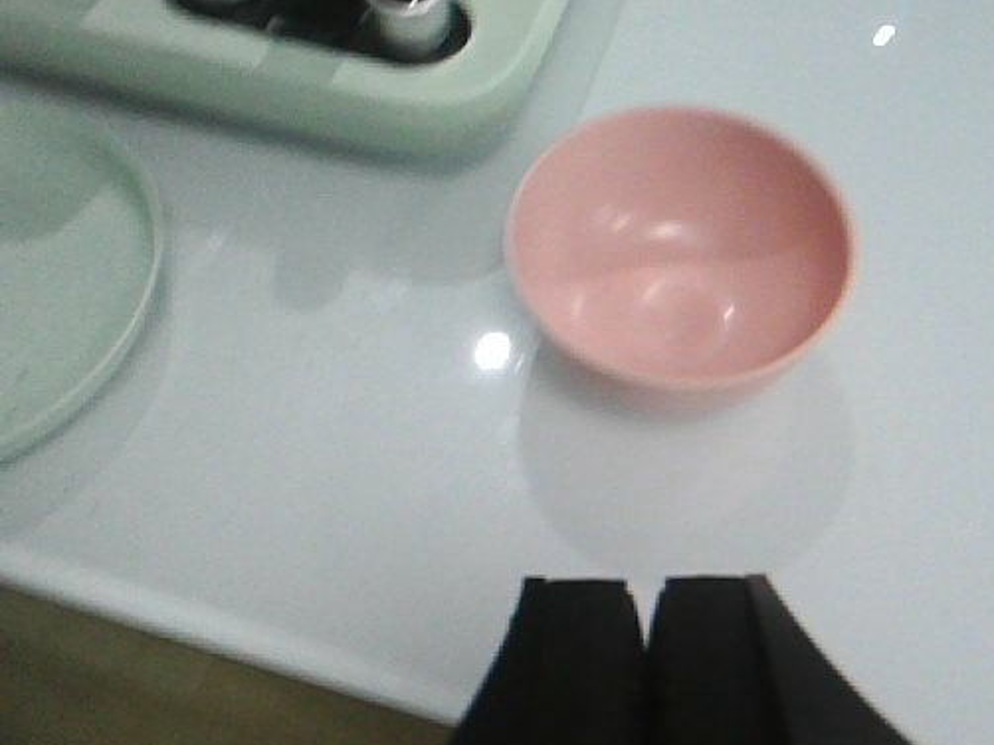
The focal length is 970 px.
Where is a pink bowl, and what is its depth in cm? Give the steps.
Position in the image: (680, 246)
Opposite edges: (507, 248), (852, 248)
Size in pixels = 852 - 507 = 345 px
True size ~ 13.7 cm
Distance = focal length * true size / size in pixels = 970 * 13.7 / 345 = 38.5 cm
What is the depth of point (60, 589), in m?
0.344
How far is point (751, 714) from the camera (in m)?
0.088
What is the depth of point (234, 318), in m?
0.409
